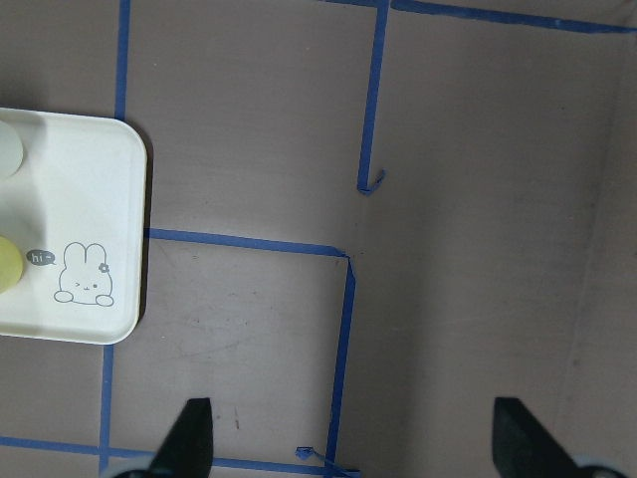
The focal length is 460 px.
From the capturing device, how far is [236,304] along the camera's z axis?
1.546ft

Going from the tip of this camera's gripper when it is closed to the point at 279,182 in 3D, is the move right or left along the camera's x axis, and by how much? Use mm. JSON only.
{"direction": "left", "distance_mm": 54}

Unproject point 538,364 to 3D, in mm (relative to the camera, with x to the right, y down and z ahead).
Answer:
(229, 130, 484)

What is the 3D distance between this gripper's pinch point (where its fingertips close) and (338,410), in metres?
0.35

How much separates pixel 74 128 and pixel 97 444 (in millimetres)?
328

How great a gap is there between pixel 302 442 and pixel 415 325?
0.17 meters

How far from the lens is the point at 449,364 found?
0.48 metres

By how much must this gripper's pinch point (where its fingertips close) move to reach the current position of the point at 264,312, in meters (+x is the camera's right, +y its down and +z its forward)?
(-0.070, 0.015, 0.312)

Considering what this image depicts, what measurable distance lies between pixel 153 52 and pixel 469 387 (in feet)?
1.51

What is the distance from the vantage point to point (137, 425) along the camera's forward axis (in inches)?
19.20

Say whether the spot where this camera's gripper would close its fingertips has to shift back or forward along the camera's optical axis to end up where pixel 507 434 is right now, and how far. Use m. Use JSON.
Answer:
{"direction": "back", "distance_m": 0.026}

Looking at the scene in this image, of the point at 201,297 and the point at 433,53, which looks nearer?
the point at 433,53

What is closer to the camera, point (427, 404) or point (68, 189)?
point (68, 189)

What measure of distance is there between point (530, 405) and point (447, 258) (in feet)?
0.61

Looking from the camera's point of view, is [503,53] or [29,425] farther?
[29,425]

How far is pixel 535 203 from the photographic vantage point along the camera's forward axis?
1.513 ft

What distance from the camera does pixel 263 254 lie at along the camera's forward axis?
46.4cm

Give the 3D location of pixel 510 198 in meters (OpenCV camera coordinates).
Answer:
(0.188, -0.042, 0.460)

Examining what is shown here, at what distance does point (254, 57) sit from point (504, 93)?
242 millimetres

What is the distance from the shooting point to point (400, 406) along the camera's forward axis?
489mm

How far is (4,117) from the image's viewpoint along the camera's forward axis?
43.6 centimetres

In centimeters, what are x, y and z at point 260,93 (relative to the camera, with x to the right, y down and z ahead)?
(-5.8, -14.2, 44.2)

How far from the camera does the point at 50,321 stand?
1.541 feet

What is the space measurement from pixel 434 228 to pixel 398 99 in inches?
5.17

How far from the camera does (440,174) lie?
0.46 meters
